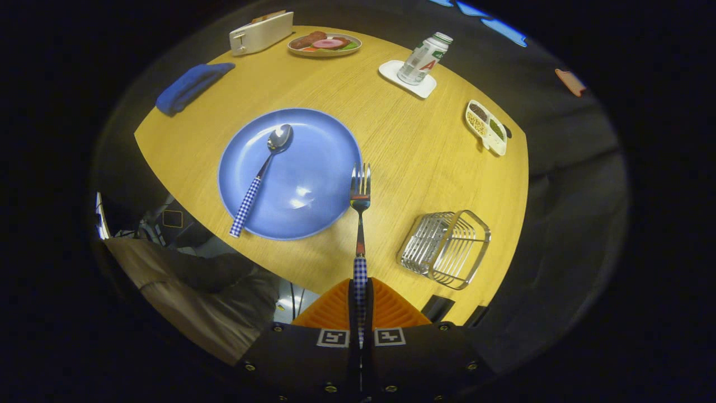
<question>Check whether the distance from the camera to the fork is below 0.44 metres.</question>
<answer>yes</answer>
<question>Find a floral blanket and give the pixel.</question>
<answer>I can't answer that: there isn't a floral blanket in the photo.</answer>
<question>Find the white coaster. Give the pixel, then the depth in metres.</question>
<answer>(391, 73), 0.316 metres</answer>
<question>Distance of the light wooden tabletop seen at (391, 140) from camera < 0.1 metres?</question>
<answer>no</answer>
<question>What's the as-the-crow-flies distance from the surface at (344, 333) to the surface at (250, 196)?</question>
<answer>Around 0.211 metres.</answer>
<question>Guess how far the surface at (396, 99) is from the lens.</question>
<answer>0.311 metres from the camera.</answer>
